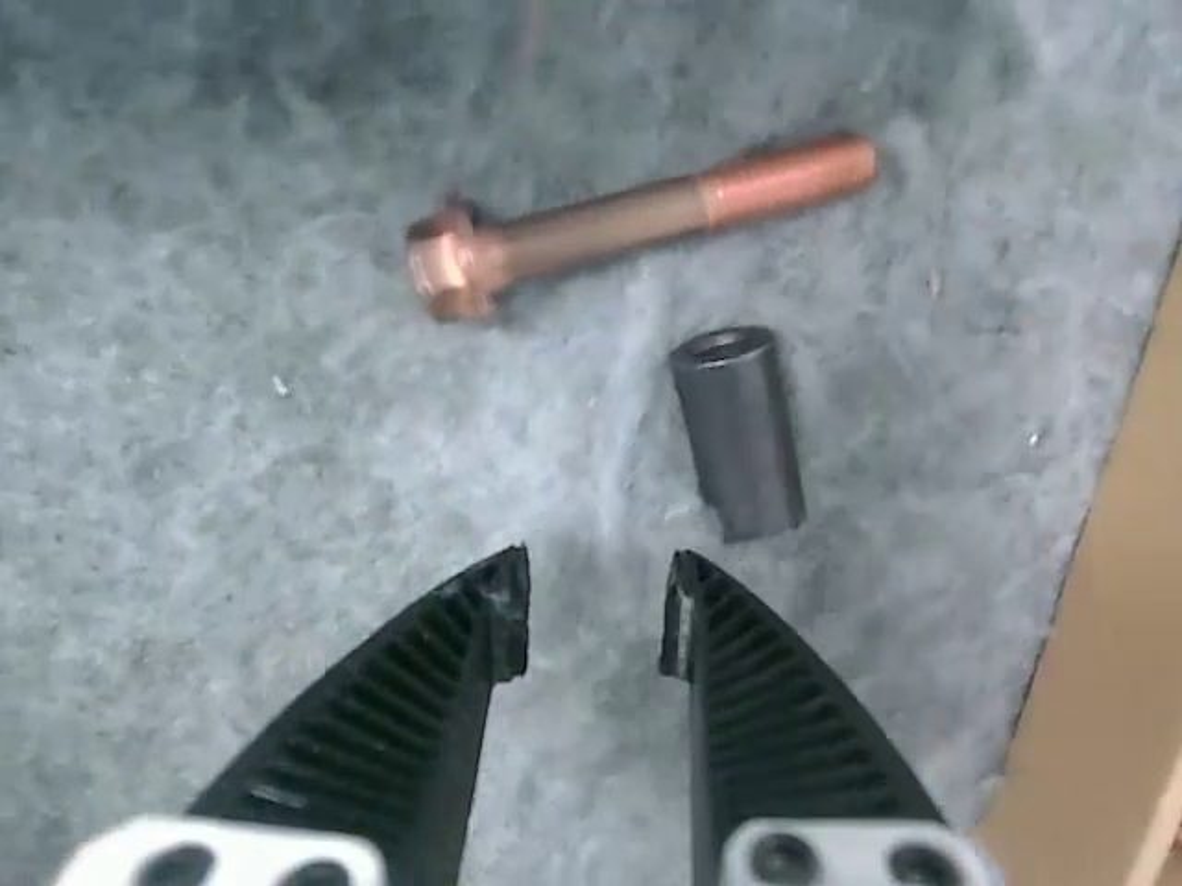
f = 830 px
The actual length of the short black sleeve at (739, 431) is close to 1.5in.
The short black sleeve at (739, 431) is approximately 0.7in in width.
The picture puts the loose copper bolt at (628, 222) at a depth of 5.2in.
